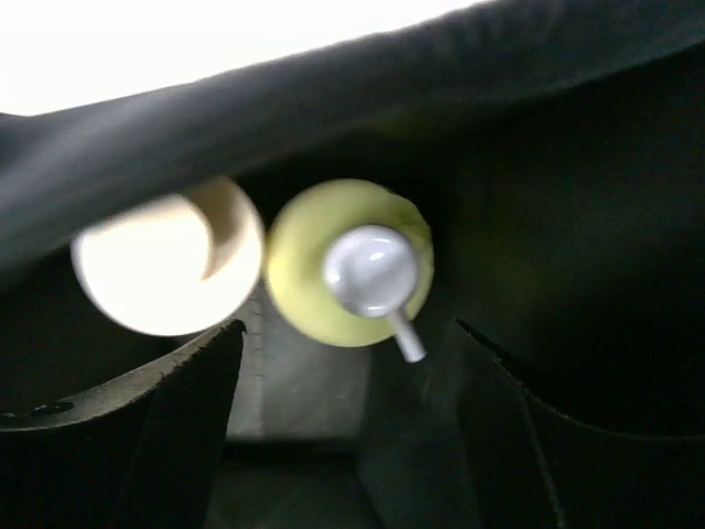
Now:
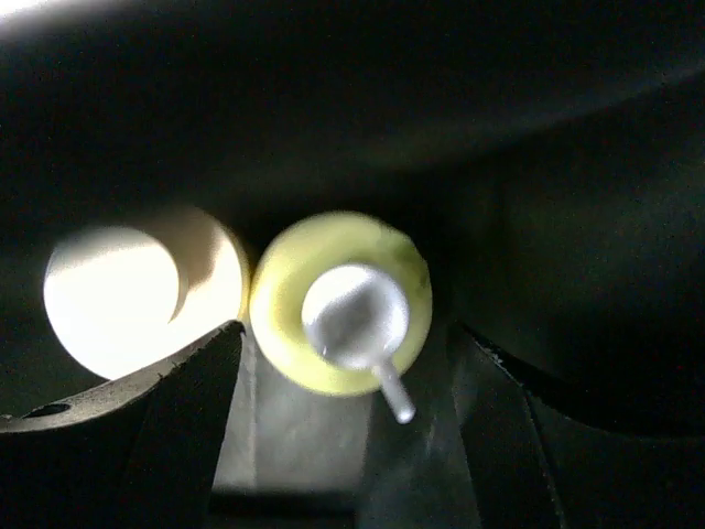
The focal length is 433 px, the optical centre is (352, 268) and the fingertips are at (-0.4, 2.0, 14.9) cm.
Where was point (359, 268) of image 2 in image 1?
[378, 227]
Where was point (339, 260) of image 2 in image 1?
[355, 221]
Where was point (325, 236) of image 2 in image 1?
[340, 199]
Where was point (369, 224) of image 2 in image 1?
[378, 190]
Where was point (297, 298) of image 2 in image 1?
[316, 256]
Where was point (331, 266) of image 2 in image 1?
[348, 226]
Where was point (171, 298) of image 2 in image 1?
[200, 258]
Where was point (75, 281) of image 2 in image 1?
[111, 243]
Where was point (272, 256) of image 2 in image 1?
[290, 218]
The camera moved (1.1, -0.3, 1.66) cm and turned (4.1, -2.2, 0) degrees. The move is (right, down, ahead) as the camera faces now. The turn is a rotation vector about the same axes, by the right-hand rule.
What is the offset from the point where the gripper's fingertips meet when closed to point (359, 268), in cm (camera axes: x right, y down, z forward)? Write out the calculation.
Same point in image 1: (378, 227)
Lens distortion: small
Without the rotation = (378, 227) rotated by (-4.1, 2.2, 0) degrees = (395, 258)
Disparity in x = 395 - 359 = 36 px
Pixels from centre = 395 - 352 = 43 px
Depth = (focal length * move right - pixels from centre * move ahead) / disparity = (433 * 1.1 - 43 * 1.66) / 36 = (476.3 - 71.38) / 36 = 404.92 / 36 = 11.2 cm
Right of the camera = (x - centre x) * depth / focal length = (359 - 352) * 11.2 / 433 = 0.2 cm
Down from the camera = (y - centre y) * depth / focal length = (268 - 268) * 11.2 / 433 = 0.0 cm
From the fingertips = (right, down, depth) - fingertips = (0.2, 0.0, 11.2) - (-0.4, 2.0, 14.9) = (0.6, -2.0, -3.7) cm
Between the fingers? no
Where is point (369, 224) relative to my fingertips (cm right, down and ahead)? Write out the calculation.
Same point in image 1: (378, 190)
Lens distortion: small
Without the rotation = (378, 190) rotated by (-4.1, 2.2, 0) degrees = (394, 221)
Disparity in x = 394 - 369 = 25 px
Pixels from centre = 394 - 352 = 42 px
Depth = (focal length * move right - pixels from centre * move ahead) / disparity = (433 * 1.1 - 42 * 1.66) / 25 = (476.3 - 69.72) / 25 = 406.58 / 25 = 16.3 cm
Right of the camera = (x - centre x) * depth / focal length = (369 - 352) * 16.3 / 433 = 0.6 cm
Down from the camera = (y - centre y) * depth / focal length = (224 - 268) * 16.3 / 433 = -1.7 cm
From the fingertips = (right, down, depth) - fingertips = (0.6, -1.7, 16.3) - (-0.4, 2.0, 14.9) = (1.0, -3.7, 1.4) cm
Between the fingers? no
